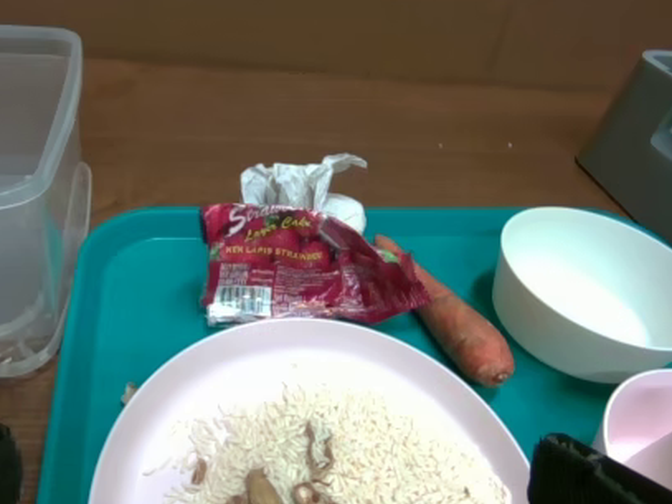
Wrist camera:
Is the white plate at (x=233, y=369) farther from the gripper's fingertips than 40 cm, taking the shortest straight path? Yes or no?
No.

Determine whether the teal tray at (x=134, y=321) must move left or right to become horizontally centred in the image.
Right.

i'm wondering: would 30 cm forward take the fingertips past the teal tray at (x=134, y=321)? Yes or no?
Yes.

